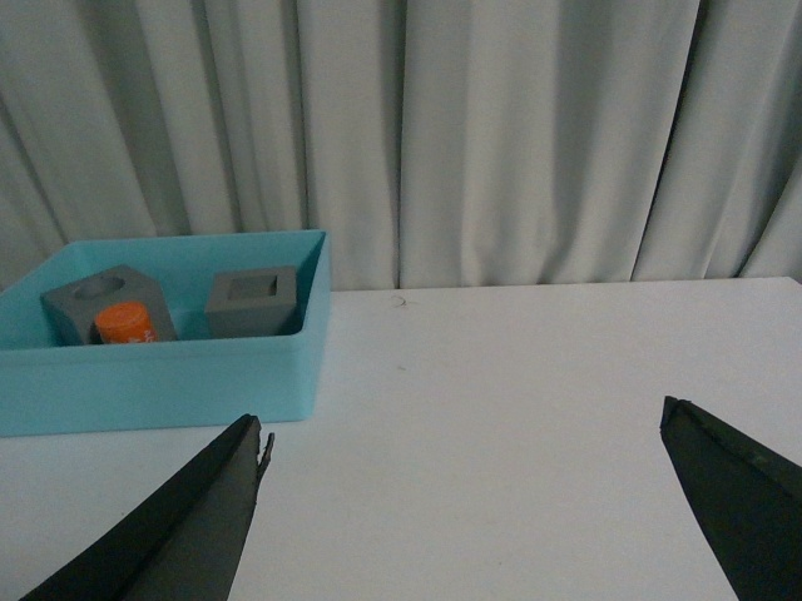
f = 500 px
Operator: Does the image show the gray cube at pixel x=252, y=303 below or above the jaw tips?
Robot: Above
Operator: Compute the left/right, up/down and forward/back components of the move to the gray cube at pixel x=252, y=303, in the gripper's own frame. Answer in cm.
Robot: Left by 15.8 centimetres / down by 17.7 centimetres / forward by 35.6 centimetres
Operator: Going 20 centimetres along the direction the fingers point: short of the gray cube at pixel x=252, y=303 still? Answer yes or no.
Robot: Yes
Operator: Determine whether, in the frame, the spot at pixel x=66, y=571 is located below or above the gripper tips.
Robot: Below
